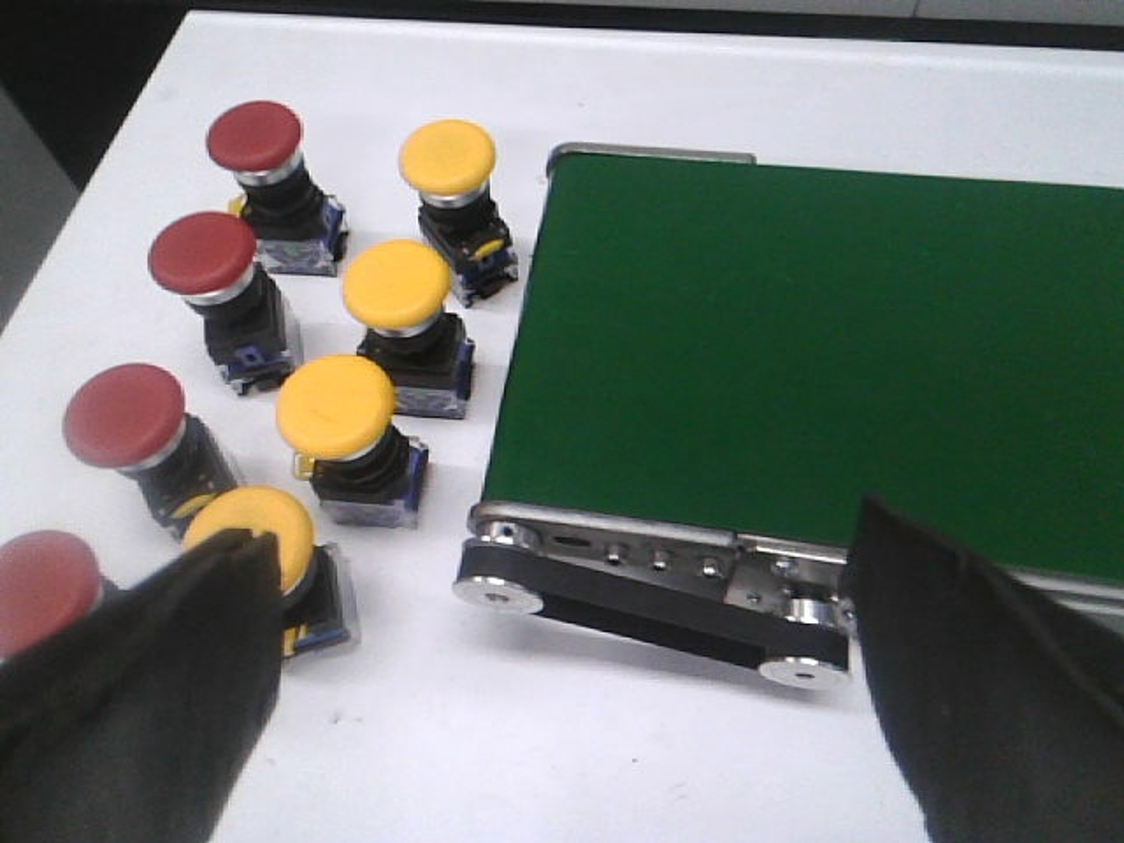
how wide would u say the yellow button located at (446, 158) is About 0.037m
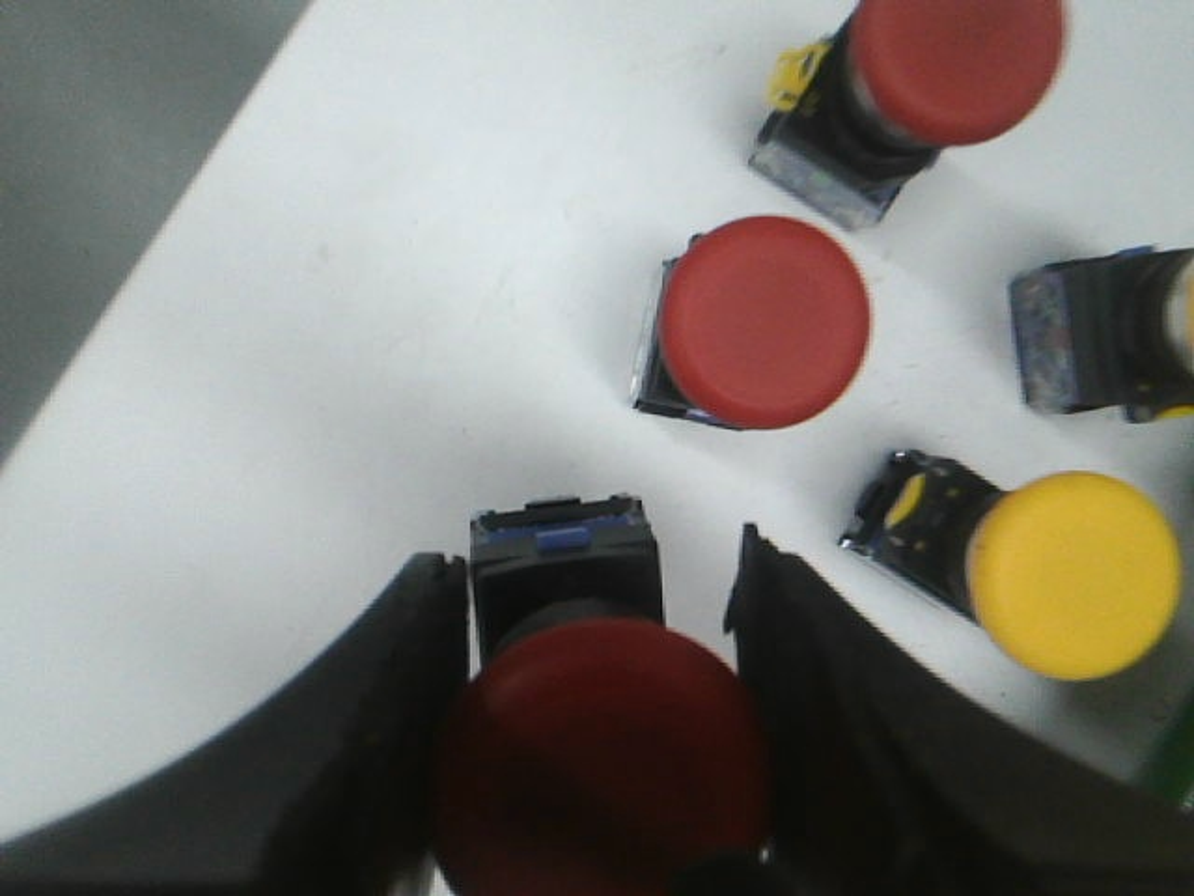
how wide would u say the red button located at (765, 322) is About 0.037m
